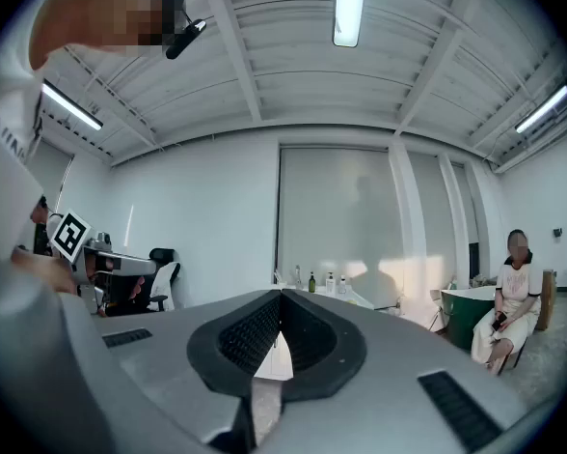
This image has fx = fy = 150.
distance from camera to the point at [173, 269]? I need it in metres.
Answer: 1.44 m
What depth does the camera see the point at [232, 244] at? I need it in metres.
Answer: 1.52 m
Give the depth of the point at [195, 267] relative to the camera. I need it in metres.
Answer: 1.53 m
The point at [175, 222]: more than 3.7 m from the lens or not? Reply YES or NO.
Answer: NO
